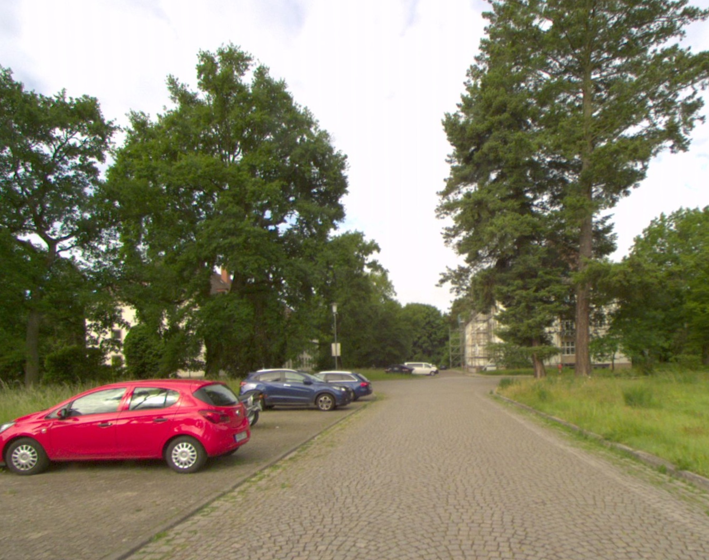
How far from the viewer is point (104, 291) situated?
33303 mm

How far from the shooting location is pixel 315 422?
48.5ft

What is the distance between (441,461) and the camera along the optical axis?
300 inches

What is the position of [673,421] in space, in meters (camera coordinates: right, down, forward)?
(7.56, 3.26, 10.05)

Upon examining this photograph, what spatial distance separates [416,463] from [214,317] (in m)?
30.9

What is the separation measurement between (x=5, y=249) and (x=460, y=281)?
25.0 metres

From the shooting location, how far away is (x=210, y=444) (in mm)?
7613

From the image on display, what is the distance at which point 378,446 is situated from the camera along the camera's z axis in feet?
31.5

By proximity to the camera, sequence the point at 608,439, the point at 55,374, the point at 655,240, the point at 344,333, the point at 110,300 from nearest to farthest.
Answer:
the point at 608,439 < the point at 110,300 < the point at 55,374 < the point at 655,240 < the point at 344,333

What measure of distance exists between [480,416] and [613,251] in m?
19.8

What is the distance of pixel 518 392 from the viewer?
66.7ft

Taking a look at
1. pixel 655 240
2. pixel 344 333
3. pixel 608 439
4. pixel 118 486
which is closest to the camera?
pixel 118 486

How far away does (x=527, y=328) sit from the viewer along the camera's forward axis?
91.1 feet

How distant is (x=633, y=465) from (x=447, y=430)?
504 cm

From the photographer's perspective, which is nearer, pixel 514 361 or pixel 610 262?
pixel 610 262

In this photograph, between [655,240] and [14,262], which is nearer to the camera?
[14,262]

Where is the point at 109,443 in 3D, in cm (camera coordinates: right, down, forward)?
(-373, 257, 777)

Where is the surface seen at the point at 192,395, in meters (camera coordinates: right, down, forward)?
(-2.56, 1.90, 8.06)

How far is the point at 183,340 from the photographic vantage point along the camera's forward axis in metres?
37.6

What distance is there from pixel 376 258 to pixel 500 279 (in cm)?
4815

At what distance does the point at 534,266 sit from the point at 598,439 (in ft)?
65.3

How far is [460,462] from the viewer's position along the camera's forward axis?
7.44 meters

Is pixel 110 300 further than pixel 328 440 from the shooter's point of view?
Yes
